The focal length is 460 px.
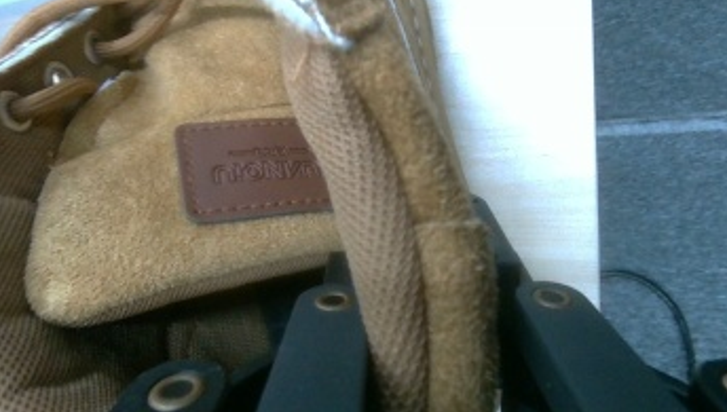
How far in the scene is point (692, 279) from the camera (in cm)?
78.2

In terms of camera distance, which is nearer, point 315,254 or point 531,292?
point 531,292

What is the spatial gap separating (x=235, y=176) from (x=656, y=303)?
0.91 meters

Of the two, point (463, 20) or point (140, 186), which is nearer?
point (140, 186)

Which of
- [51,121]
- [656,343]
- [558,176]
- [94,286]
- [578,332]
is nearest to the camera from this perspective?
[578,332]

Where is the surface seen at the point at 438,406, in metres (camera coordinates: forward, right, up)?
(0.067, 0.011, -0.029)

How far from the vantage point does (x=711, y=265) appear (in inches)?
30.33

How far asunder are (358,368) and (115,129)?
95mm

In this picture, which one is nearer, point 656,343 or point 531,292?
point 531,292

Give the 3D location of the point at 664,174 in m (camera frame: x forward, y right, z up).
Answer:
(0.783, 0.526, 0.055)

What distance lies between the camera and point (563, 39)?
17.6 cm

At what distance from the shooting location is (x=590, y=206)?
0.18m

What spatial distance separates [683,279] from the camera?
786 millimetres

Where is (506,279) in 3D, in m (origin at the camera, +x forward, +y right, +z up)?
(0.080, 0.025, -0.013)

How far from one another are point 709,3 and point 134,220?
0.94 m

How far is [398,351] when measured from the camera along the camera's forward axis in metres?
0.07

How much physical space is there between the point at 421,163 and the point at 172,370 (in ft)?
0.15

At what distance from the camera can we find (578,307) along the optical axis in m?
0.07

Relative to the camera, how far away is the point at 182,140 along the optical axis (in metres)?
0.13

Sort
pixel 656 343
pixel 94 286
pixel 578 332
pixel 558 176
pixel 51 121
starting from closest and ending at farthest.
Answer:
pixel 578 332 → pixel 94 286 → pixel 51 121 → pixel 558 176 → pixel 656 343

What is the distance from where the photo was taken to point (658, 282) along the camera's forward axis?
801 mm

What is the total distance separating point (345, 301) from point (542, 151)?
0.14 metres
